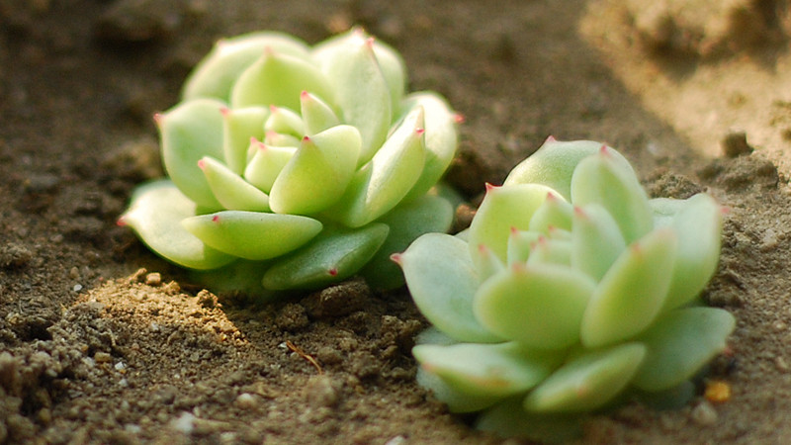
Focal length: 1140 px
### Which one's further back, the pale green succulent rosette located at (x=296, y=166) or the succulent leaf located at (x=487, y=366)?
The pale green succulent rosette

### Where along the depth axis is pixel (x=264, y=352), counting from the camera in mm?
Roughly 227 mm

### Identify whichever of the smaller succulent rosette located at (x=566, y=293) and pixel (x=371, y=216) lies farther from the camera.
Pixel (x=371, y=216)

